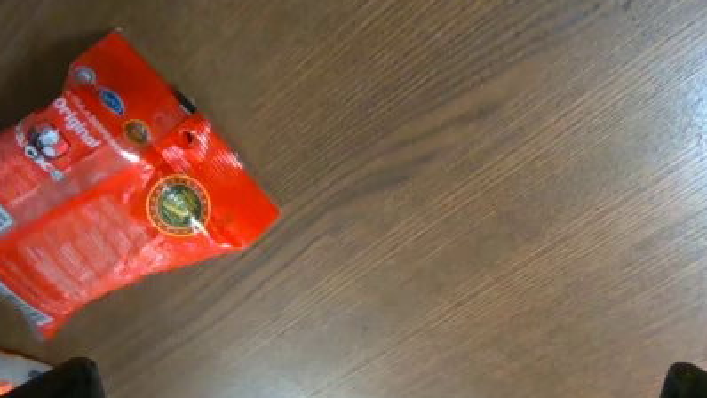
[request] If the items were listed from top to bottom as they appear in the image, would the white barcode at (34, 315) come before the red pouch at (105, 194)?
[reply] no
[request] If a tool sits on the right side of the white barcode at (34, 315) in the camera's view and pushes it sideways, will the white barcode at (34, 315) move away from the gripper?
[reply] yes
